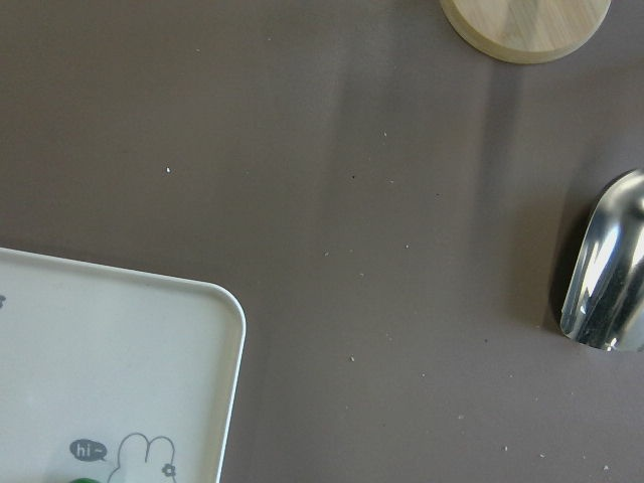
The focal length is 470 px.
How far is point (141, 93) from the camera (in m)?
0.38
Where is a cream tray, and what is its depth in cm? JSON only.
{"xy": [122, 342], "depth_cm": 36.2}
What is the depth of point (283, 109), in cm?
38.1
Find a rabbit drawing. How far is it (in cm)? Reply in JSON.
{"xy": [140, 455], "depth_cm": 35.5}
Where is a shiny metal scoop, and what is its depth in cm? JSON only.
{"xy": [609, 267], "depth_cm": 35.6}
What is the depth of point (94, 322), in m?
0.36
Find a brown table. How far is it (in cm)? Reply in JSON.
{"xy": [353, 151], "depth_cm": 38.0}
